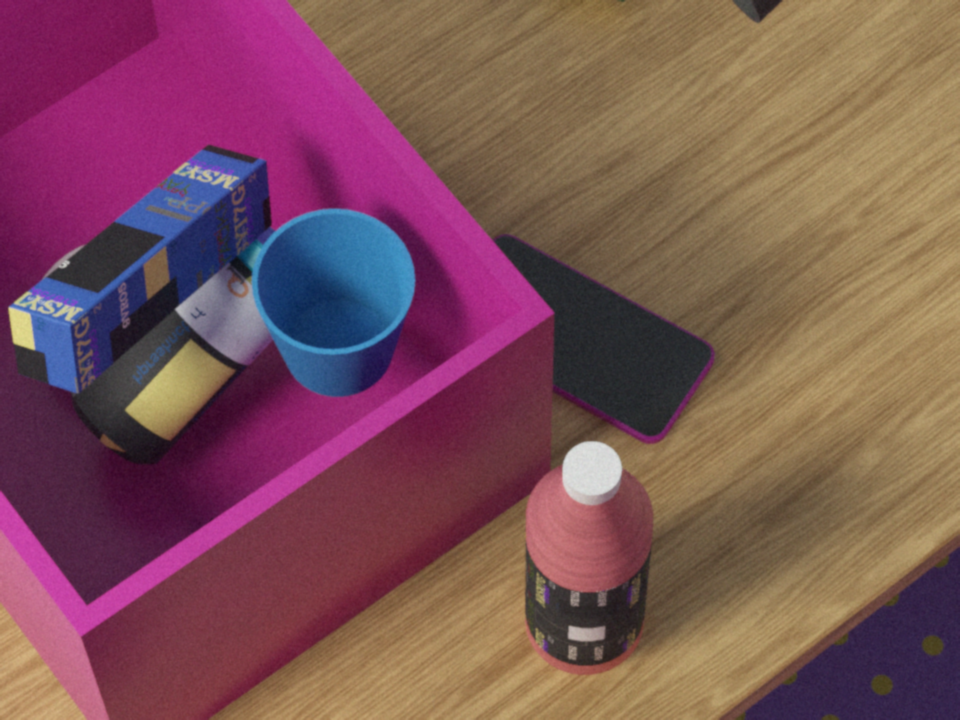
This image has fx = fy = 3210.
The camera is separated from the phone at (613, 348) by 1.9m.
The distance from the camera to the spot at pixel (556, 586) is 1.7m.
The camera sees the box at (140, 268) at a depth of 1.7m.
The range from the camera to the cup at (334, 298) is 1.8m.
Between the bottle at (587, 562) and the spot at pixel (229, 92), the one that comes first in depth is the bottle at (587, 562).
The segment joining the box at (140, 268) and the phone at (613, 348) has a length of 0.3m.
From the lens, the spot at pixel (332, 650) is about 1.8m away.
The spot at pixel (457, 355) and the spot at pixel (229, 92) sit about 0.3m from each other.
